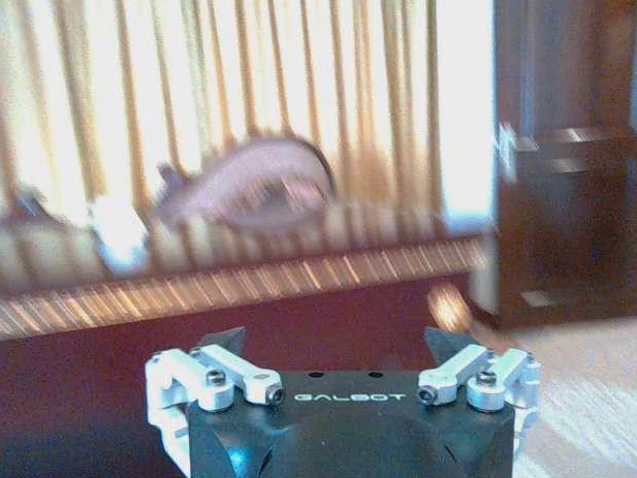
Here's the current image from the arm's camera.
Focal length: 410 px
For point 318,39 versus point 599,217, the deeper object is point 318,39.
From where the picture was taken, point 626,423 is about 1.29m away.
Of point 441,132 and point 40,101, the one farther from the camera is point 441,132.
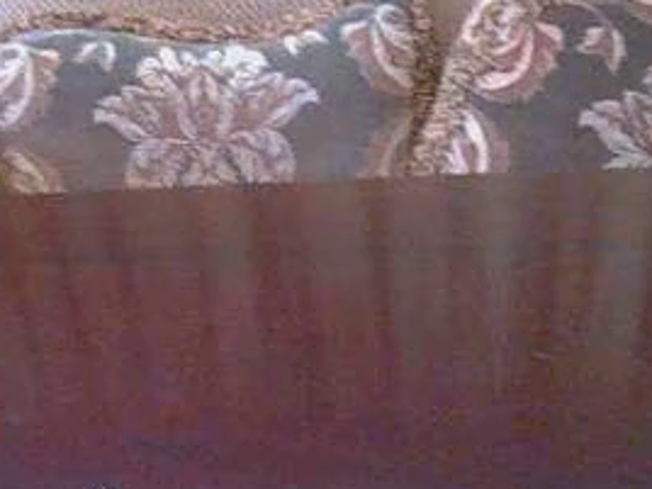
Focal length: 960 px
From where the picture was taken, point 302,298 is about 0.36m away.
